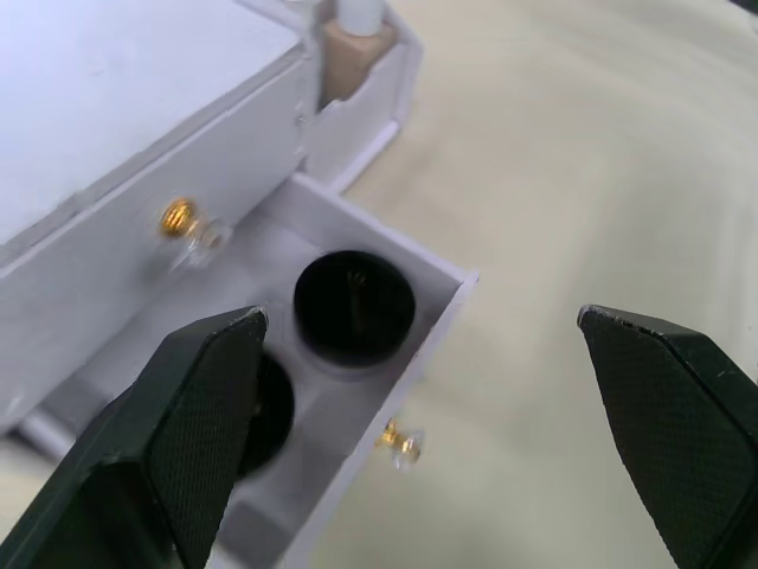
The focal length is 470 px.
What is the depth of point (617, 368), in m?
0.086
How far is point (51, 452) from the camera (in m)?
0.149
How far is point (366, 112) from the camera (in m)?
0.273
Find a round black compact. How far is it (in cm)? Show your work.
Pixel: (333, 317)
Edges: (294, 309), (415, 309)
Span in pixels = 415 - 294 = 121 px
Real span ≈ 5.1 cm
Depth = focal length · real span / span in pixels = 470 · 5.1 / 121 = 19.8 cm
